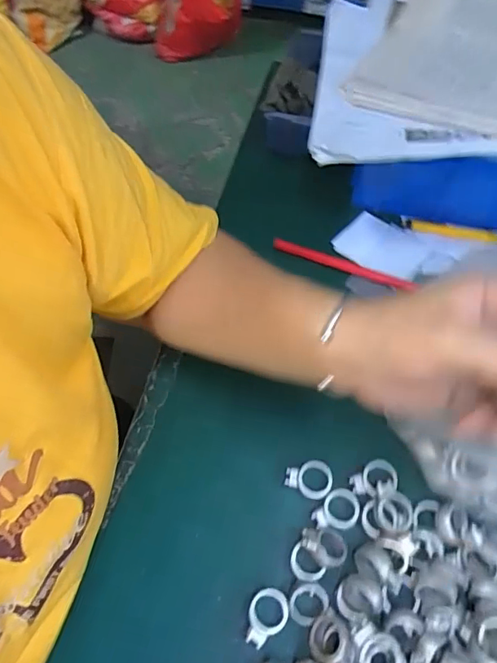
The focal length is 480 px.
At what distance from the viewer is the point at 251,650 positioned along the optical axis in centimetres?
31.8

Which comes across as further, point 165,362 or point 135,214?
point 165,362

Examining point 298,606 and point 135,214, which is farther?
point 298,606

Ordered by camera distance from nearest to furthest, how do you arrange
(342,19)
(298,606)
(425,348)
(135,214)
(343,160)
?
(425,348) < (135,214) < (298,606) < (343,160) < (342,19)

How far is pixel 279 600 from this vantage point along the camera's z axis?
324 mm

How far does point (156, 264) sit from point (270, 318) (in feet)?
0.25

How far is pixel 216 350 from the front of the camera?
343 millimetres

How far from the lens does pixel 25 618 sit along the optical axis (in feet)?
0.88

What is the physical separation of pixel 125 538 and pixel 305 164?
0.40 meters

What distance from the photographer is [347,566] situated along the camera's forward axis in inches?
13.24

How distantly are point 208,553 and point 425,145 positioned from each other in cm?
35.9

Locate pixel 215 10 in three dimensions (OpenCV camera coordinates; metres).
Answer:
(-0.122, -1.189, 1.793)

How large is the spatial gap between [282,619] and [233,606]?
3.5 cm

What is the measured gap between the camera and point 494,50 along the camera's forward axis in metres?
0.42

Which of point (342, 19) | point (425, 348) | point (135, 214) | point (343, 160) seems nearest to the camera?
point (425, 348)

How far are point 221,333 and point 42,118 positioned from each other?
0.17 meters

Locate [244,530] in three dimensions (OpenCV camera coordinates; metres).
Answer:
(-0.003, 0.146, 0.354)

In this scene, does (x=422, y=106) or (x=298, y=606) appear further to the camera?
(x=422, y=106)

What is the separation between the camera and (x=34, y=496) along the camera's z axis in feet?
0.81

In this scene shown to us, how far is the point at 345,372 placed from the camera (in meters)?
0.27

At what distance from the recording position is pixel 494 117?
0.39m

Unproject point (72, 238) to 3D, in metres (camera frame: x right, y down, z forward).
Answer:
(-0.082, -0.043, 0.224)

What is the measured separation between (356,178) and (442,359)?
331 millimetres
